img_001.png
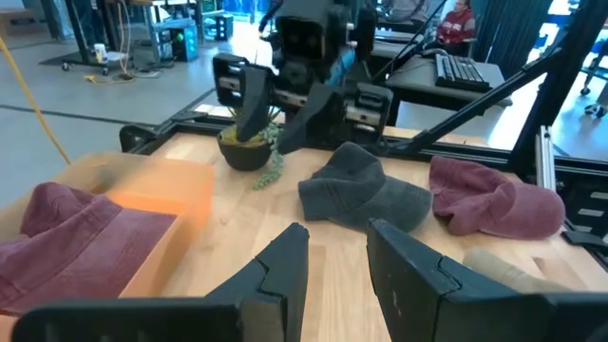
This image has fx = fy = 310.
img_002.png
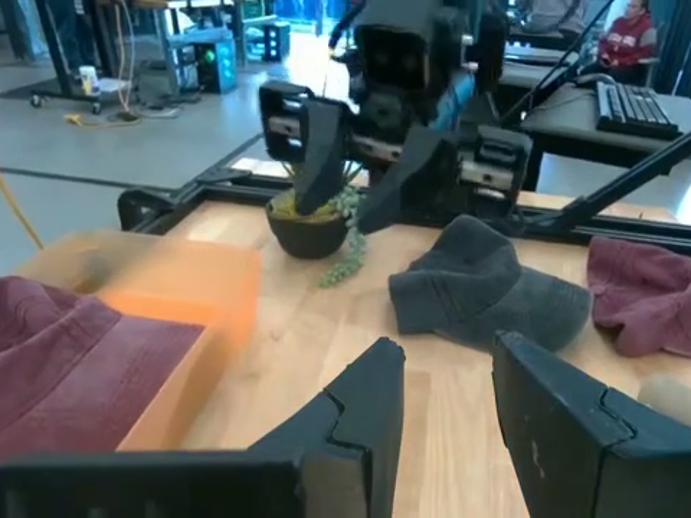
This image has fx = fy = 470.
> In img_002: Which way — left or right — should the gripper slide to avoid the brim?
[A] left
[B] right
A
